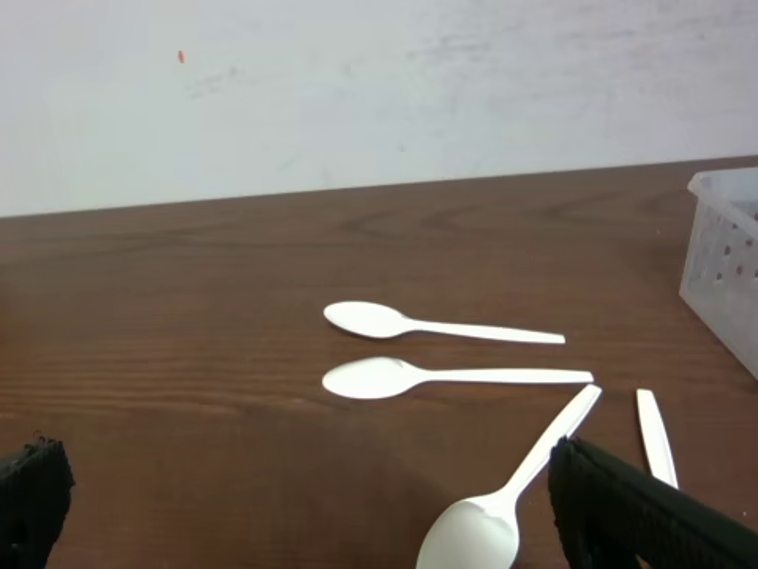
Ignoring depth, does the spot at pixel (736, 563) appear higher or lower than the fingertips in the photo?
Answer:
In the photo, the spot at pixel (736, 563) appears lower than the fingertips.
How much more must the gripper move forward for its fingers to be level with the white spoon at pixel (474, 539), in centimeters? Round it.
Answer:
9cm along the approach axis.
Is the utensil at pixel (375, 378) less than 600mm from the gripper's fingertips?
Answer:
Yes.
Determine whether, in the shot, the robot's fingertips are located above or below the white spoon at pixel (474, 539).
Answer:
In the shot, the robot's fingertips are above the white spoon at pixel (474, 539).
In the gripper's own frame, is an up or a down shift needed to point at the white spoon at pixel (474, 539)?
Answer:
In the tool frame, the vertical direction toward the white spoon at pixel (474, 539) is down.
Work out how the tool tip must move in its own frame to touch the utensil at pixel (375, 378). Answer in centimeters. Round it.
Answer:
The hand-frame displacement from the fingertips to the utensil at pixel (375, 378) is 5cm to the right, 13cm down and 21cm forward.
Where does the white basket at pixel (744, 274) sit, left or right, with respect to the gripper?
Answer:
Right.
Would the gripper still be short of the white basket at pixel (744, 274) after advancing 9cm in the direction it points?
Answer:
Yes.
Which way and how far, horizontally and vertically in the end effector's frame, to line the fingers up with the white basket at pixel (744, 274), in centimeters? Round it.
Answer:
It's 26cm to the right and 5cm down in the gripper's frame.
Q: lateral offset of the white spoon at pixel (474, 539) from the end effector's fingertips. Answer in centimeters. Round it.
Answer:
About 8cm to the right.
